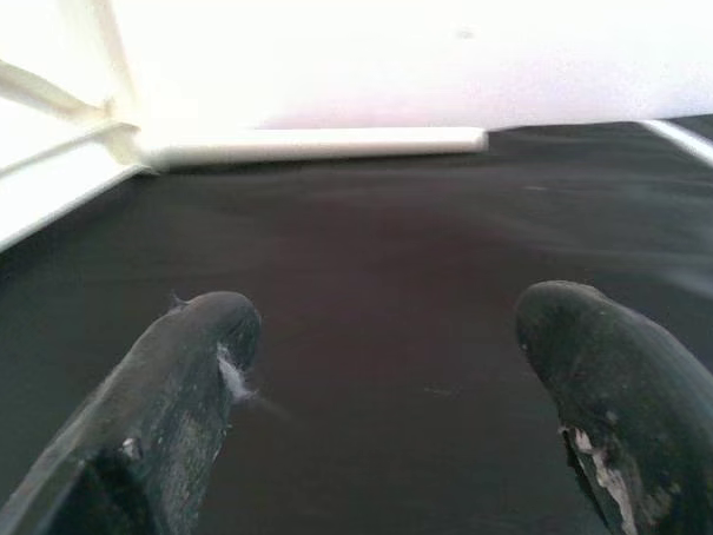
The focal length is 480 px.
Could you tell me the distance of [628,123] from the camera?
0.565 m

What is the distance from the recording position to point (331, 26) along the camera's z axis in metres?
0.550

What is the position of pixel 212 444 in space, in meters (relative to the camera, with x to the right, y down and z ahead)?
(-0.023, 0.029, 0.077)

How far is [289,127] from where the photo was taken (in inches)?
23.66

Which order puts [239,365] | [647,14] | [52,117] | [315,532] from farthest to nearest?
1. [647,14]
2. [52,117]
3. [315,532]
4. [239,365]

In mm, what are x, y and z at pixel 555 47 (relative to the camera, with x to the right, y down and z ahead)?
(225, -248, 538)

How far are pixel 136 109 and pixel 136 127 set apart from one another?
1.9 centimetres

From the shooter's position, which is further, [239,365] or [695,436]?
[239,365]

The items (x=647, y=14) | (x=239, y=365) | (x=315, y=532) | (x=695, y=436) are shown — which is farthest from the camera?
(x=647, y=14)

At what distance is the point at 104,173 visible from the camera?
436 millimetres

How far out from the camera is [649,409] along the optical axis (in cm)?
6.6

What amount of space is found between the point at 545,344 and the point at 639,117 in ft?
1.928

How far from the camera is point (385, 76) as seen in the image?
56.7cm

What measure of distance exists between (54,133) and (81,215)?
2.84 inches

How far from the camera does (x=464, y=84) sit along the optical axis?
0.563 m

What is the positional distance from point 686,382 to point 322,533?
142 millimetres

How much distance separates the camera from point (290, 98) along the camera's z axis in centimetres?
58.7

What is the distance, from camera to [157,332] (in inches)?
2.96

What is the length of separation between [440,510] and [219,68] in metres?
0.558

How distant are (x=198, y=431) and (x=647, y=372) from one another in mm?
65

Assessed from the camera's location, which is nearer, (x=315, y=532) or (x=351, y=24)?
(x=315, y=532)

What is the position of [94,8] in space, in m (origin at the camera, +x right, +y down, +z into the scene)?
(-0.232, -0.230, 0.417)

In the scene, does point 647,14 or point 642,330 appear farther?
point 647,14
